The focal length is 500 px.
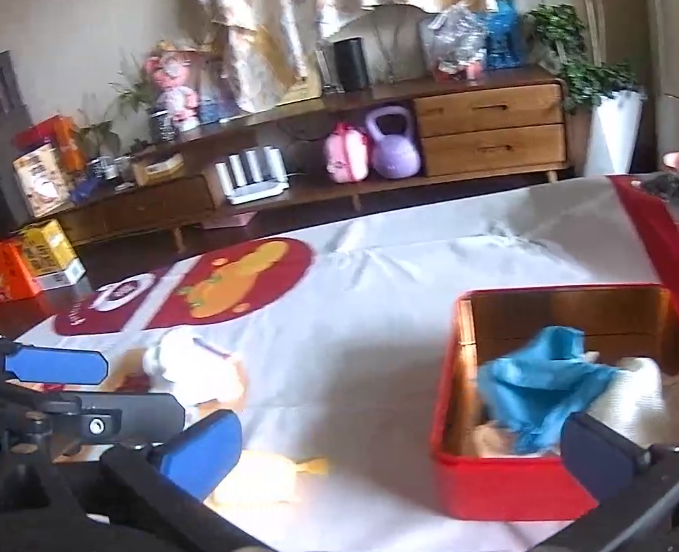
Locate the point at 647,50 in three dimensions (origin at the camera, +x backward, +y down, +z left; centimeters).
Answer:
(-145.6, -86.0, -109.9)

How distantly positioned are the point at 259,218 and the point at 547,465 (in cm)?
200.2

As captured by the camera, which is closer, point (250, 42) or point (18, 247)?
point (250, 42)

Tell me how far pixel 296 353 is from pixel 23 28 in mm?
2601

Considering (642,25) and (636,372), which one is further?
(642,25)

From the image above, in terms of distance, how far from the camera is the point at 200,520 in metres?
0.065

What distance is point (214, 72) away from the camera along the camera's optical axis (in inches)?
77.51

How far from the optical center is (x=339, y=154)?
1.776 m

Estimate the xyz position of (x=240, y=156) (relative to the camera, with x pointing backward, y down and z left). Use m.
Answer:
(-1.980, -0.485, 0.410)

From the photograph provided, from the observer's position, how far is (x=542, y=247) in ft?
1.807

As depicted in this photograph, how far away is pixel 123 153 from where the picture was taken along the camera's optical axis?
223.8 centimetres

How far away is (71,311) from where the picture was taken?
2.419ft

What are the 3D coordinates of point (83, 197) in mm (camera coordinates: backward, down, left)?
(-2121, -374, 1211)

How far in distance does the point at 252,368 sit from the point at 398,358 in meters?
0.149

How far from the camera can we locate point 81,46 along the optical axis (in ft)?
6.603

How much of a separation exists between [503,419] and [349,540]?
0.426ft

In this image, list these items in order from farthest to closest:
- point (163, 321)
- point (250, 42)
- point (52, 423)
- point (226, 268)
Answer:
point (250, 42), point (226, 268), point (163, 321), point (52, 423)

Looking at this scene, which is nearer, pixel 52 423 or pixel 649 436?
pixel 52 423

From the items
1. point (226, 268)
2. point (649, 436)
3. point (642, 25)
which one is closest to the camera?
point (649, 436)

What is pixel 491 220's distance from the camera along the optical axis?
0.641m

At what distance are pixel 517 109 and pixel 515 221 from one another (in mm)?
1115

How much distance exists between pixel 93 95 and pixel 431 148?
1.663 meters

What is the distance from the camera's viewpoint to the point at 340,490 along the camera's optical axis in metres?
0.337
